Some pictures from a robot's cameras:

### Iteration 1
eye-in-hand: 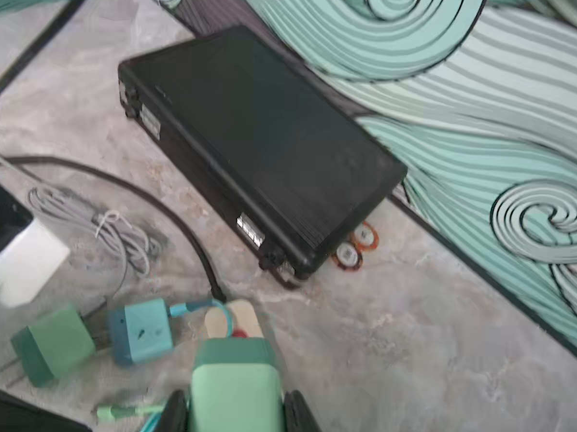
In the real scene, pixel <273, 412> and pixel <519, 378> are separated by 44.2 centimeters, point to point.

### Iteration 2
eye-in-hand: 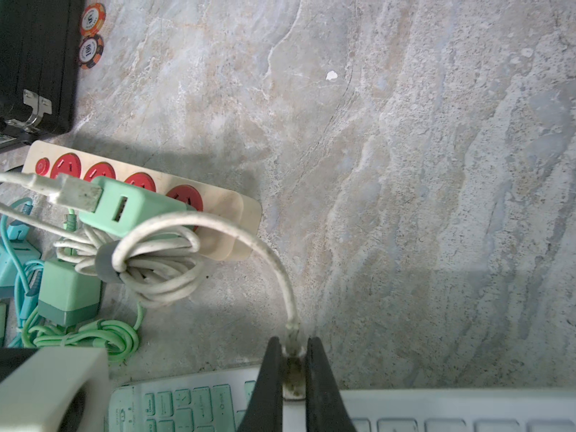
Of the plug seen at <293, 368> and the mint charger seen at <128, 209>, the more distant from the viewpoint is the mint charger.
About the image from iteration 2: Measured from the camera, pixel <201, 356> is 18.7 centimeters away.

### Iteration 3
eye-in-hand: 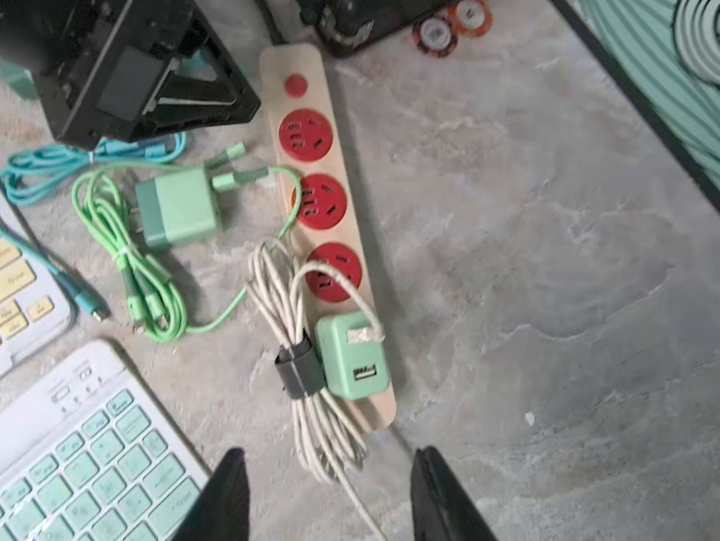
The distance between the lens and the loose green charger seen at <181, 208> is 26.8 centimeters.
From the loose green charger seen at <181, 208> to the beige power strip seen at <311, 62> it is 13.6 centimeters.
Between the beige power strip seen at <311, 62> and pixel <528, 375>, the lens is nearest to the beige power strip seen at <311, 62>.

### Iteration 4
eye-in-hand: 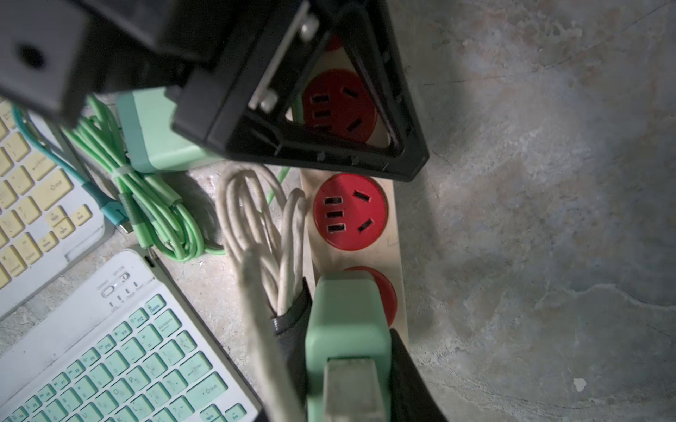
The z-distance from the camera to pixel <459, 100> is 13.8 centimeters.

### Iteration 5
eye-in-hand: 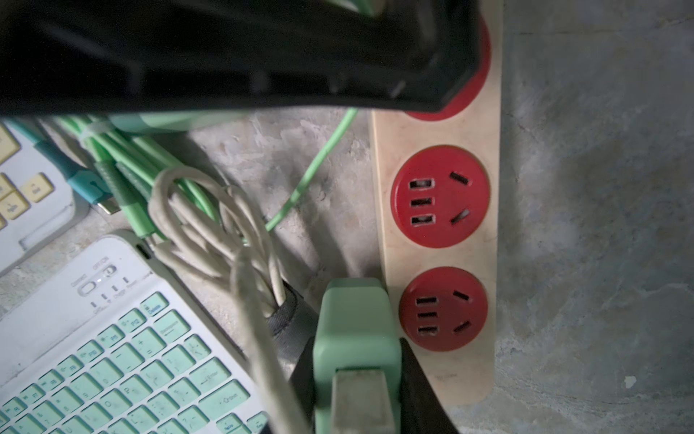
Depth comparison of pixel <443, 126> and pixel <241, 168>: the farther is pixel <241, 168>.
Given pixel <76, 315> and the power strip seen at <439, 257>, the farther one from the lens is pixel <76, 315>.
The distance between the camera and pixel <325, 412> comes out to 7.1 centimeters.
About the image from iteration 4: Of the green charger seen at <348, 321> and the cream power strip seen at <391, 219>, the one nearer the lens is the green charger.
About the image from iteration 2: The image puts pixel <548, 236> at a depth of 13.6 centimeters.
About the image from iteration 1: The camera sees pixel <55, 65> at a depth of 36.9 centimeters.
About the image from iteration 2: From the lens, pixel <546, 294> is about 13.2 centimeters away.
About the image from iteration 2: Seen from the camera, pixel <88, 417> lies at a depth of 8.5 centimeters.
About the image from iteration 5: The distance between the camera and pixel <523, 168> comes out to 12.1 centimeters.
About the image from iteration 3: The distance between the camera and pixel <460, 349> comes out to 33.8 centimeters.
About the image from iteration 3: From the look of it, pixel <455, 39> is 37.5 centimeters from the camera.
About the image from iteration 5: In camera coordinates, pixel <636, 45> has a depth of 10.9 centimeters.
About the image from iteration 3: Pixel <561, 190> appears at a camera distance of 38.4 centimeters.
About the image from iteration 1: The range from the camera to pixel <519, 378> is 41.6 centimeters.
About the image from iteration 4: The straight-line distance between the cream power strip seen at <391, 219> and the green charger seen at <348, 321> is 5.7 centimeters.
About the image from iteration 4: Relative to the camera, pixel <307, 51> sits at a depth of 6.8 centimeters.
